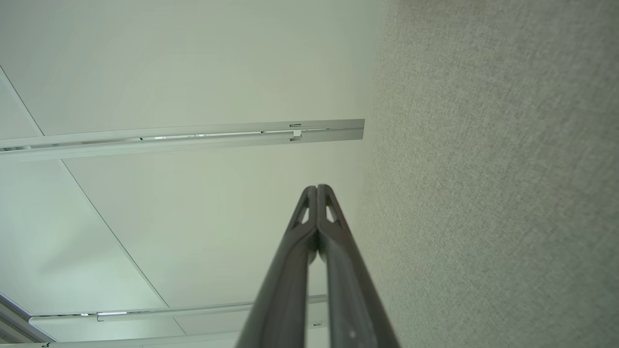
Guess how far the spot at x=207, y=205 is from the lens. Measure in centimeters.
Approximately 85.2 cm
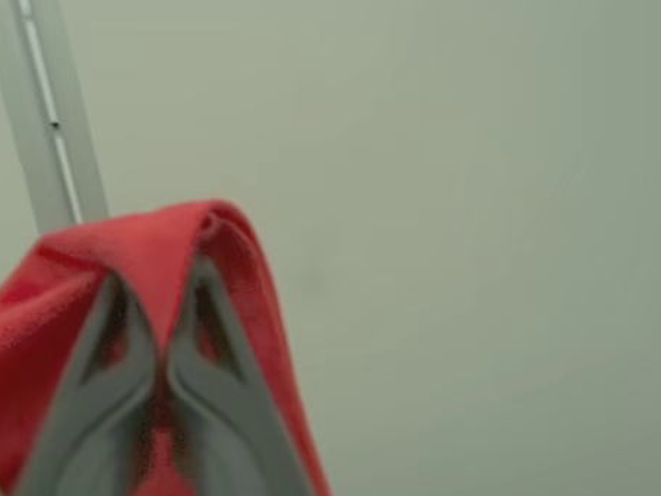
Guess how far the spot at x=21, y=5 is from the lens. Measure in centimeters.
Approximately 63.7 cm
